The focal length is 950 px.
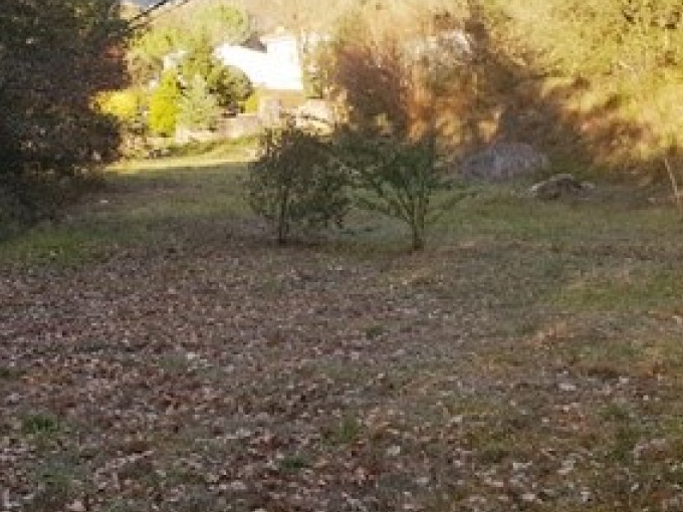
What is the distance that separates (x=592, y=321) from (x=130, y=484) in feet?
20.8

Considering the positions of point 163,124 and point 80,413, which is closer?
point 80,413

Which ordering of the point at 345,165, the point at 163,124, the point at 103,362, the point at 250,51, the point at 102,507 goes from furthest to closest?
1. the point at 250,51
2. the point at 163,124
3. the point at 345,165
4. the point at 103,362
5. the point at 102,507

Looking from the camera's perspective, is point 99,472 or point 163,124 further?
point 163,124

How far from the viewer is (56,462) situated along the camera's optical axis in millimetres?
7032

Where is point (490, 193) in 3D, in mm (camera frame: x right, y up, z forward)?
(3871, 1641, 24591)

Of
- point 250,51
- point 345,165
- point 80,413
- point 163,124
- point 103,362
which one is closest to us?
point 80,413

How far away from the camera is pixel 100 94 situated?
86.6 feet

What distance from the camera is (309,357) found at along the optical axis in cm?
1013

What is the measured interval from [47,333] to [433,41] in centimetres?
2477

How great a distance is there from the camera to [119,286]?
14.7 metres

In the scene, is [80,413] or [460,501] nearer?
[460,501]

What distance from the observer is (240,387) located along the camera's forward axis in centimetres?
904

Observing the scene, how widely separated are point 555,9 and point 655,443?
1954 cm

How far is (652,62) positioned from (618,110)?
2084mm

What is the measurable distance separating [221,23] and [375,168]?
194 ft

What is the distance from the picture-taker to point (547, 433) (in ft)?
24.7

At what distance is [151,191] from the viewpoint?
2825 centimetres

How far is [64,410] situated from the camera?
8377 millimetres

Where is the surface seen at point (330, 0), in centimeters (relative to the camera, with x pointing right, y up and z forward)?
(-55, 1305, 4790)

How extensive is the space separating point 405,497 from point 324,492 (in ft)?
1.82

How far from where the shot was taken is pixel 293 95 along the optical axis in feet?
185

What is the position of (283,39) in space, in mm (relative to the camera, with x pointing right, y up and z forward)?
(-4359, 16306, 70756)
